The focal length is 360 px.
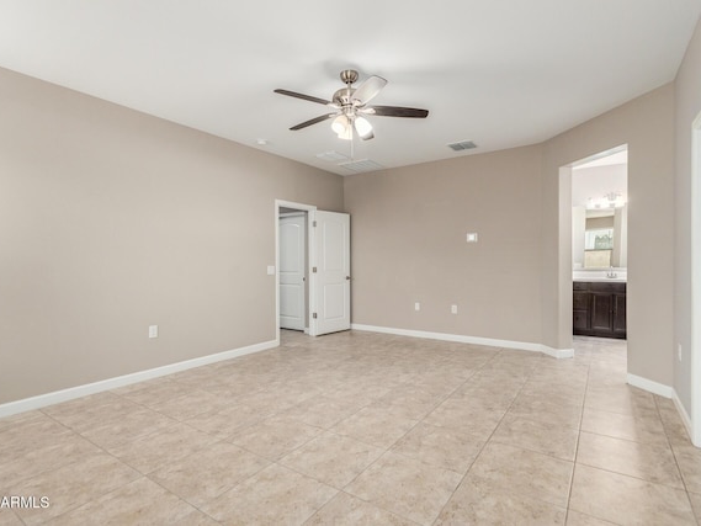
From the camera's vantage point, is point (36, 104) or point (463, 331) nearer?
point (36, 104)

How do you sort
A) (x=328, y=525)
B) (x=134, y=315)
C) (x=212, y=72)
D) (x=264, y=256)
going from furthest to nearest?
(x=264, y=256) > (x=134, y=315) > (x=212, y=72) > (x=328, y=525)

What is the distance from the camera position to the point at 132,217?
3750 mm

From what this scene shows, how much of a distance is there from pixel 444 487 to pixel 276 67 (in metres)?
3.13

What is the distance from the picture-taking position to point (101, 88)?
10.8 ft

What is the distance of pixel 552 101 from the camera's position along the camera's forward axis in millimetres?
3518

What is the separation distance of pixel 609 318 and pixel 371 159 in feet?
14.3

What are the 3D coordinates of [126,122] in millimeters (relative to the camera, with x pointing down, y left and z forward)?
(-1418, 2260, 3704)

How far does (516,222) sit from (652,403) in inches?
103

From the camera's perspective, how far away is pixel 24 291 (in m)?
3.05

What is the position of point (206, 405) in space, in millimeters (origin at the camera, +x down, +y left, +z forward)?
(1235, 1245, 3165)

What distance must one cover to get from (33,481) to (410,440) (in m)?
2.26

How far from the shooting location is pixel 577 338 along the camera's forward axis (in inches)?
222

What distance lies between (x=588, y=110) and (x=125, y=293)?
5.08 m

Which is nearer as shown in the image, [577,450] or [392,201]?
[577,450]

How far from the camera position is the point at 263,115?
387 centimetres

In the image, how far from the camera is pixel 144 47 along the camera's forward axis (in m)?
2.66

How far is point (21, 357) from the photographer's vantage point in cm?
304

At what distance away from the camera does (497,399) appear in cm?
322

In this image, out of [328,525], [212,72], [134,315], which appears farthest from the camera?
[134,315]

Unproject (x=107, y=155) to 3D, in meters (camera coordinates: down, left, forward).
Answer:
(-1.04, 2.35, 3.56)

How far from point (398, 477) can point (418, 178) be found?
4683 mm

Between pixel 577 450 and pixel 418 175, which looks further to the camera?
pixel 418 175
